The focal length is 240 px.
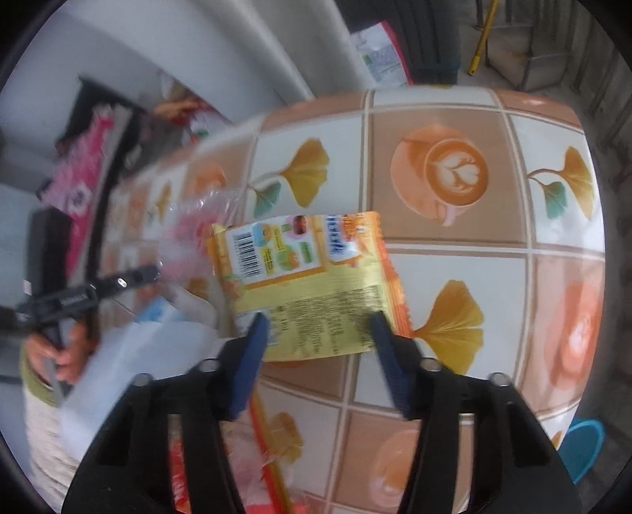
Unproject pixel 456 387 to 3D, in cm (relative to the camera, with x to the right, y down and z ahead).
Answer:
(4.4, 4.1, 6.3)

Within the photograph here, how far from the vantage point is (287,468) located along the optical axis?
6.01 inches

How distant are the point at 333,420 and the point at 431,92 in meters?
0.28

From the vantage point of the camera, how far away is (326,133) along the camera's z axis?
191 mm

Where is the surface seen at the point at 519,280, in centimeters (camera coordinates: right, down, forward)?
(12.3, 1.2, 11.5)

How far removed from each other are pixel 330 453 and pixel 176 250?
26.3 centimetres

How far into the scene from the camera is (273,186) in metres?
0.20

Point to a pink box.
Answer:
(83, 174)

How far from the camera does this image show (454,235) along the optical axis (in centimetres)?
13.8

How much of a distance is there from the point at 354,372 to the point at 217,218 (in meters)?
0.19

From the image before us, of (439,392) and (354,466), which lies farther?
(354,466)

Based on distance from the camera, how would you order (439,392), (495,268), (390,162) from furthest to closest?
(390,162)
(495,268)
(439,392)

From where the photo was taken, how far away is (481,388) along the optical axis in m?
0.06

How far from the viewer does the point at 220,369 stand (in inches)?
2.92

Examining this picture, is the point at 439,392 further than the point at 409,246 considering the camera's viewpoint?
No

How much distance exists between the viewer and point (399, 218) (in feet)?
0.51

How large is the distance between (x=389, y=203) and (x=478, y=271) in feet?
0.25

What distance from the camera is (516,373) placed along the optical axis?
0.10 meters

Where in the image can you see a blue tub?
(585,443)
